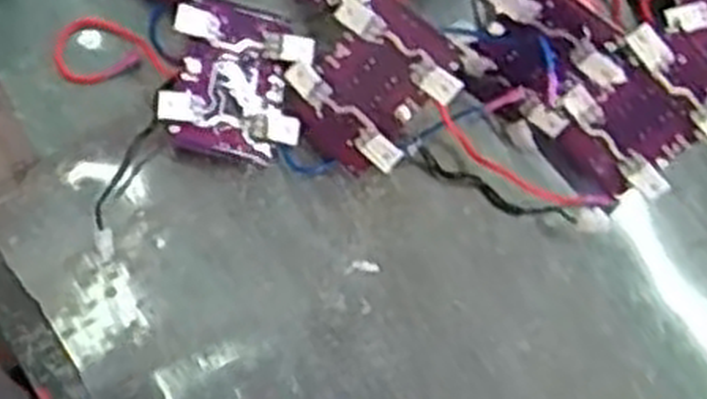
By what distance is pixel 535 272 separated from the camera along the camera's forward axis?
2.094 ft

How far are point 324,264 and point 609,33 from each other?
8.55 inches

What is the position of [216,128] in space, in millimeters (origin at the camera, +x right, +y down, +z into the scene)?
(-82, -43, 584)

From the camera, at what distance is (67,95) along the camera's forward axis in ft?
2.00

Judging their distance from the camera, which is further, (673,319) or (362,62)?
(673,319)

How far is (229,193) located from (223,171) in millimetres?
14

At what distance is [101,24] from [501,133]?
26.9 centimetres

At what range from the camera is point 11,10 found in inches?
24.11

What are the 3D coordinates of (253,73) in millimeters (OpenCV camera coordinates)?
(-62, -78, 597)

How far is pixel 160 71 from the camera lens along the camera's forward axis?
2.013 ft

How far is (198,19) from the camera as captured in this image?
22.95 inches

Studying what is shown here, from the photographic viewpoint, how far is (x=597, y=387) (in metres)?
0.64

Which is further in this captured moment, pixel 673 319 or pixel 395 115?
pixel 673 319

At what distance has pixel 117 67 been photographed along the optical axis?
2.002 feet

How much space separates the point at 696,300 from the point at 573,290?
86mm

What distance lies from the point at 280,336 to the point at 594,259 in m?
0.20

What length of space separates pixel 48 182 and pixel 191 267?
0.10 meters

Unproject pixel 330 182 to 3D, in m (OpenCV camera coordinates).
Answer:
(-0.015, -0.011, 0.624)

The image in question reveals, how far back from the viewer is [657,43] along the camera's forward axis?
24.25 inches

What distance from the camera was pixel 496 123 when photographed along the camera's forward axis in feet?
2.15
